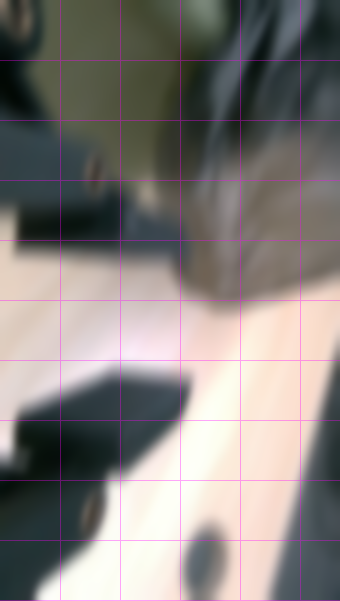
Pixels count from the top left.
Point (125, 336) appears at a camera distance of 310 millimetres.
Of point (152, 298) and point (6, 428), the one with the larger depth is point (152, 298).
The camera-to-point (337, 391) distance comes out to 1625 millimetres.
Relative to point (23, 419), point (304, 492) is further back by 1405 millimetres.
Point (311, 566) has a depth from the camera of 1435 millimetres.
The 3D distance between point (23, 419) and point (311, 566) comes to 1725 millimetres.
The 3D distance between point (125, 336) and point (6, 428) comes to 103 millimetres.
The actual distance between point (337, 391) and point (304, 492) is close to 410 millimetres.
